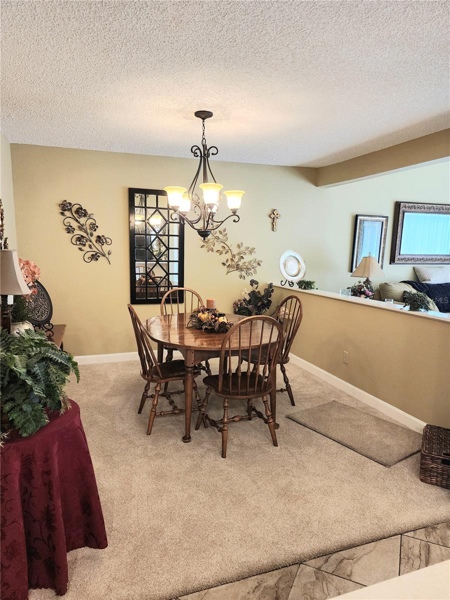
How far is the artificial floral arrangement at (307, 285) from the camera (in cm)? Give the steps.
Opposite edges: (296, 284), (315, 285)
True span ≈ 22.0 cm
Span in pixels = √((315 − 296)² + (285 − 284)²) = 19 px
Focal length ≈ 400 px
Distance = focal length × true span / span in pixels = 400 × 22.0 / 19 = 463.2 cm
